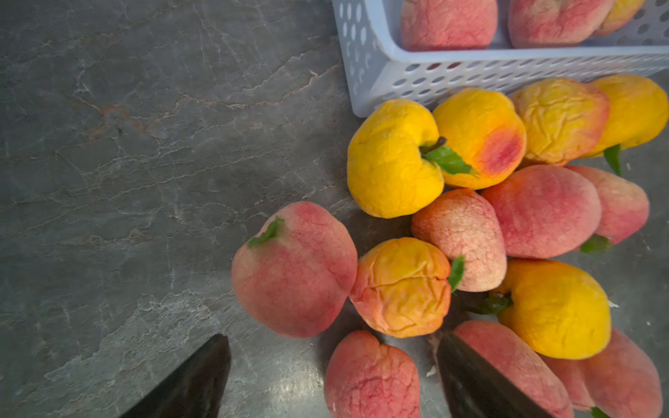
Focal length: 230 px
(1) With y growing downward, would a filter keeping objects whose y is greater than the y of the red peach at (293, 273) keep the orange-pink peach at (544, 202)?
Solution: No
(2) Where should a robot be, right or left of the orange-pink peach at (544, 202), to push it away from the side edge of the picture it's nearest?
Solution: Right
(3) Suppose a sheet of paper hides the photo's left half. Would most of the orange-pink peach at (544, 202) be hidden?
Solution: No
